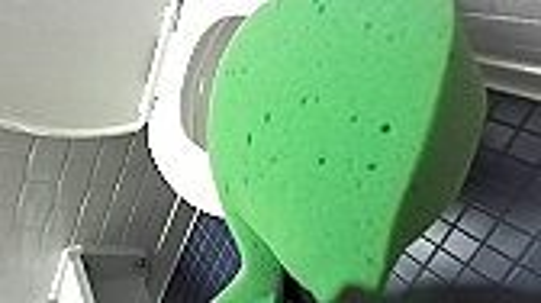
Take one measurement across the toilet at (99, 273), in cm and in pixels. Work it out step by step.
Real size ≈ 29.8 cm
Opposite edges: (59, 273), (146, 273)
Apparent size = 146 − 59 = 87 px
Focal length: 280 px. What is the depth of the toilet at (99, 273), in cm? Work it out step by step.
Distance = focal length × real size ÷ apparent size = 280 × 29.8 ÷ 87 = 95.9 cm
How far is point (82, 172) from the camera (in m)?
0.831
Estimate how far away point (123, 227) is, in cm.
100.5
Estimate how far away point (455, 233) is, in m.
0.544
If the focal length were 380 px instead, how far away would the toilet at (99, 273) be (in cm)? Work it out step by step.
Distance = focal length × real size ÷ apparent size = 380 × 29.8 ÷ 87 = 130.2 cm
